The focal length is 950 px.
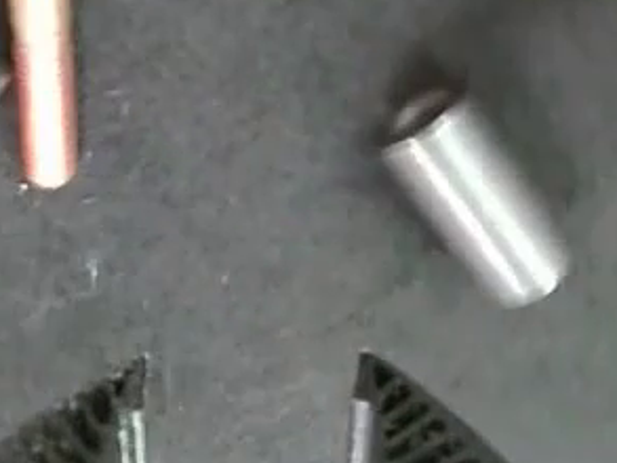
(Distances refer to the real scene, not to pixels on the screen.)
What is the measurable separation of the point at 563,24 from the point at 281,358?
0.09 meters

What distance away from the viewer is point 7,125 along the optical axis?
0.594ft

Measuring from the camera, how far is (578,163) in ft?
0.59

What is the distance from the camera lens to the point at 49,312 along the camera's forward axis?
19.7 cm

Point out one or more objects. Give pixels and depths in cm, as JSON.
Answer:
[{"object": "lone sleeve", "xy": [476, 203], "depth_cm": 17.7}]

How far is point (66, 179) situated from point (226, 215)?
32 mm

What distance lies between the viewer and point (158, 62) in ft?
0.56

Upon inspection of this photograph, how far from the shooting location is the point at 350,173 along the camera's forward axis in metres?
0.18

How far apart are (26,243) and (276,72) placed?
0.06m

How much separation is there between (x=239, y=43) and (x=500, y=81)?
4.6 centimetres

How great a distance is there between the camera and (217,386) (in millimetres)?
205

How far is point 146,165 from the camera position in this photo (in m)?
0.18

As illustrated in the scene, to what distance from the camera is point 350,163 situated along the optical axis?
0.18 meters

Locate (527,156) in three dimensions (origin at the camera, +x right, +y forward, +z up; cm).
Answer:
(3.9, 17.9, 1.4)

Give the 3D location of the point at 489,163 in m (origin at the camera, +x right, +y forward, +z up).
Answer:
(0.032, 0.175, 0.012)
